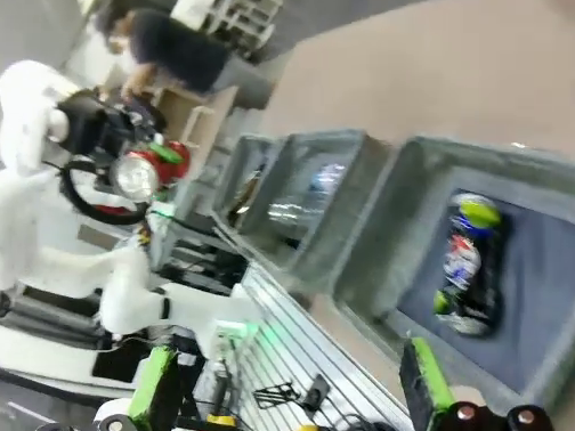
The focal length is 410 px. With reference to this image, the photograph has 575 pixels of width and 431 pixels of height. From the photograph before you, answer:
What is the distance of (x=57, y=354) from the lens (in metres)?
3.655

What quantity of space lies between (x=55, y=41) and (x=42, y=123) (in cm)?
485.7

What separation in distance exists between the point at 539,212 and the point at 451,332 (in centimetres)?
15.4

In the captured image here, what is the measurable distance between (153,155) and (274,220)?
35.6 centimetres

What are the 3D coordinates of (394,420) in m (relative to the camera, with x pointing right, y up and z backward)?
(0.170, -0.320, -0.581)

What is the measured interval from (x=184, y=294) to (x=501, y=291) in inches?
34.50

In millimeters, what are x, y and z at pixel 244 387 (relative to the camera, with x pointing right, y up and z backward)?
(-110, -444, -1003)

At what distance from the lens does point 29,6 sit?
3.063 metres

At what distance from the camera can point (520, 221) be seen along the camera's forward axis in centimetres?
37.2

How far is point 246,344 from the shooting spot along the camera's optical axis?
107.0 cm

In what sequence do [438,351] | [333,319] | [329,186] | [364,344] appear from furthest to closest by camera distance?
[329,186], [333,319], [364,344], [438,351]

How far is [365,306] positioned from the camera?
48.9 centimetres

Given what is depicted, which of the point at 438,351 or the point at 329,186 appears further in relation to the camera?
the point at 329,186

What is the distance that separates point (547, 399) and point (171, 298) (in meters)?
0.956

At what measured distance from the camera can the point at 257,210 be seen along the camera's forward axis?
785 mm

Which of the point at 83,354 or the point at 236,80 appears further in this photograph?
the point at 83,354

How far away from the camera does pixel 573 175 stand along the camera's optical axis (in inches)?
10.74

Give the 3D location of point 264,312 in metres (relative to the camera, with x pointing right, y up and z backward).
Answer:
(-0.062, -0.257, -1.070)

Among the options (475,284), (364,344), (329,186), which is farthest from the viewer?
(329,186)

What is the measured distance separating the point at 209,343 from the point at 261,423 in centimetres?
29.1

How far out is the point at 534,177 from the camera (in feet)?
1.137

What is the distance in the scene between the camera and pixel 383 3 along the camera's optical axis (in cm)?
271.8

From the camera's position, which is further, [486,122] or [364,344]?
[364,344]
